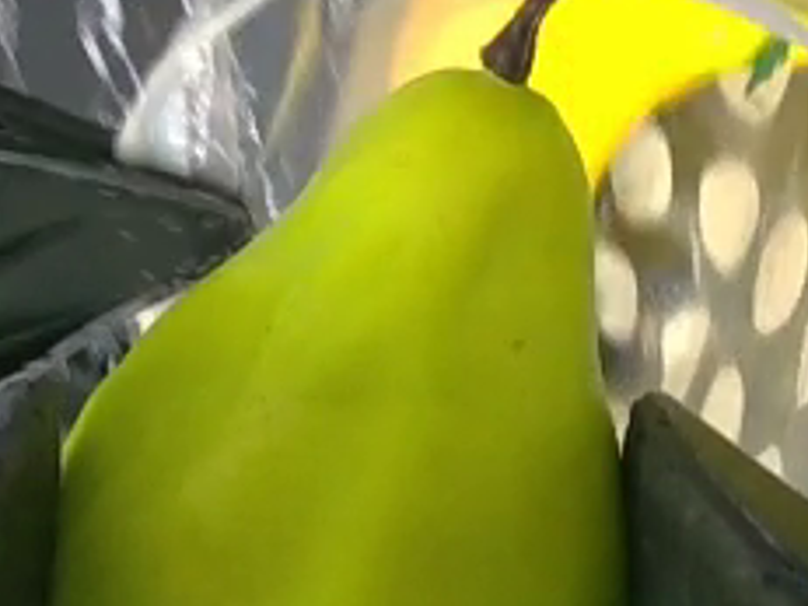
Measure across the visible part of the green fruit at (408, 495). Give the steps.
Real size ≈ 5.5 cm
Endpoints: (62, 529), (616, 476)
Apparent size = √((616 - 62)² + (529 - 476)²) = 557 px
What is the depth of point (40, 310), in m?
0.247
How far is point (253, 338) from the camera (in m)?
0.132
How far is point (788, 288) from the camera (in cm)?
38.2
